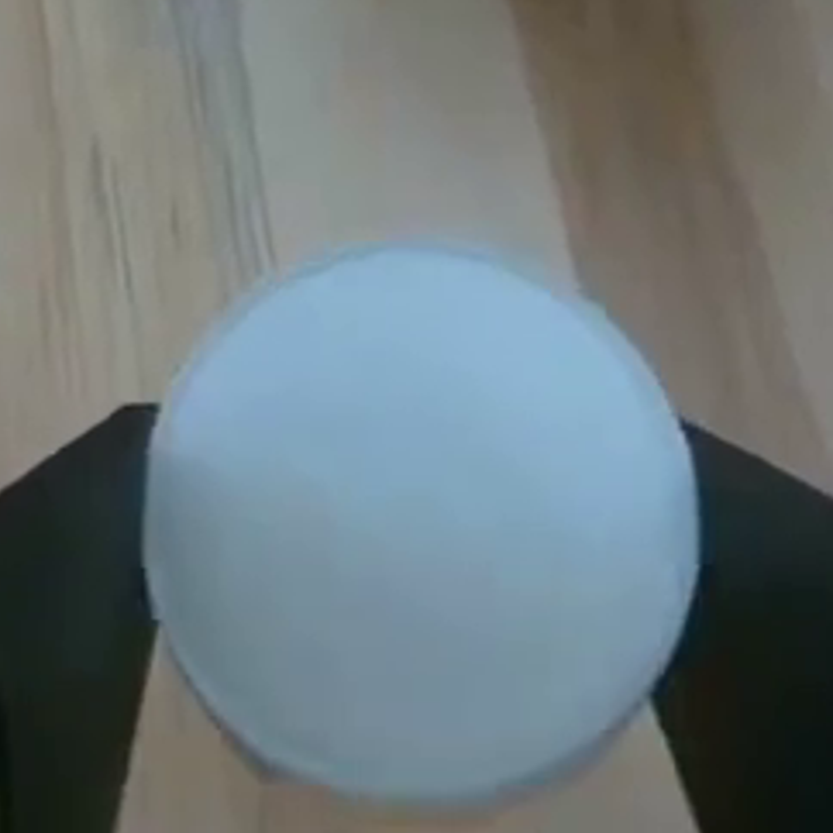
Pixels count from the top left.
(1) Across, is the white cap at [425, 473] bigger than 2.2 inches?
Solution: No
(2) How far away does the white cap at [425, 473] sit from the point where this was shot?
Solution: Roughly 8.7 centimetres
